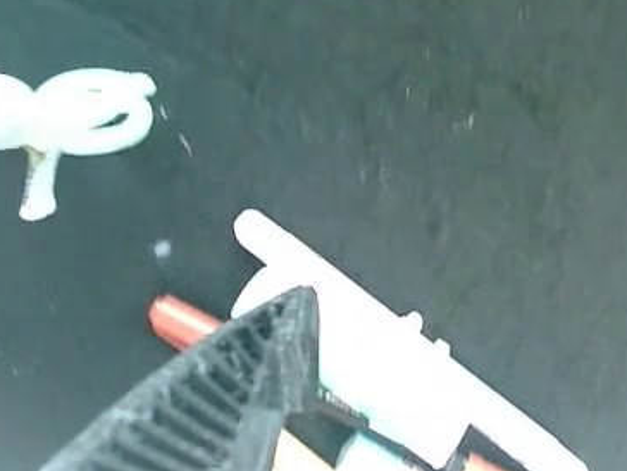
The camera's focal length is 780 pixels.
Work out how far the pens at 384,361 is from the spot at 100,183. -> 11.3 cm
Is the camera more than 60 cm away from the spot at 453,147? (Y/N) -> N
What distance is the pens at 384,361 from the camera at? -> 25.2 cm
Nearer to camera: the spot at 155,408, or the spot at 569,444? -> the spot at 155,408
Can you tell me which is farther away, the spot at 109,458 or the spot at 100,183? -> the spot at 100,183
